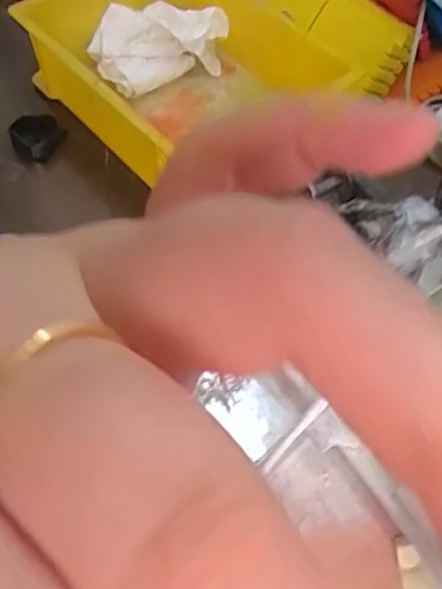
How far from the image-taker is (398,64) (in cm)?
51.2

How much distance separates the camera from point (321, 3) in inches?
21.25

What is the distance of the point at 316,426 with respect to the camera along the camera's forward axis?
1.167 ft

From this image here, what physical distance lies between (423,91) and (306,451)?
0.34m

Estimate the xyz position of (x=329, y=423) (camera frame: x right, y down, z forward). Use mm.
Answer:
(60, 70, 358)

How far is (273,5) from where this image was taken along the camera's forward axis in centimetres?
59.7

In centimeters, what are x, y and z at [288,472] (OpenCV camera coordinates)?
(3.9, 9.8, 36.7)

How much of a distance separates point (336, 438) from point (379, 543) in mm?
56

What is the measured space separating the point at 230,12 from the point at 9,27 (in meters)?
0.22

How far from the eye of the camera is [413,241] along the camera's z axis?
0.31 meters

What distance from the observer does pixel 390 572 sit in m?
0.33

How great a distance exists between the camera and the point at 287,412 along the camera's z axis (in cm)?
38.1

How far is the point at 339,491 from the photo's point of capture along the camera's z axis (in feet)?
1.17

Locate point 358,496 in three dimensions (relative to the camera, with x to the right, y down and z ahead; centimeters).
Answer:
(7.5, 10.9, 35.5)

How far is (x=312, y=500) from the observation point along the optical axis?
14.14 inches
